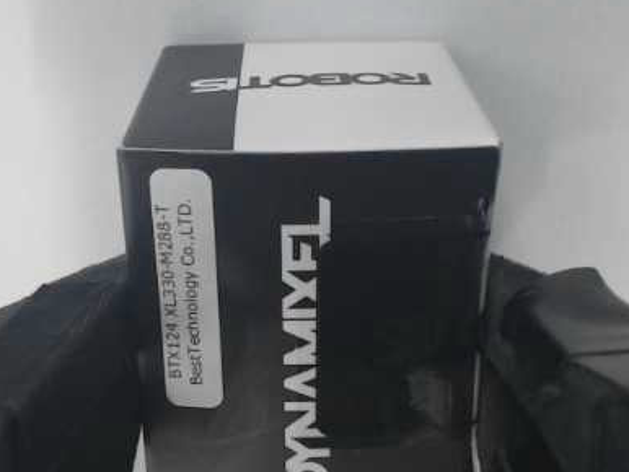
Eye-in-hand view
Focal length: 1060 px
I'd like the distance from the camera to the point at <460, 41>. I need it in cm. Approx. 17.6 centimeters.
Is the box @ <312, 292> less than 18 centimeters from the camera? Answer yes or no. Yes.
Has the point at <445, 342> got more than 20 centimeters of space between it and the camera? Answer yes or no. No.
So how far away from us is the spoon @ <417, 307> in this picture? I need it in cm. No spoon in this image.
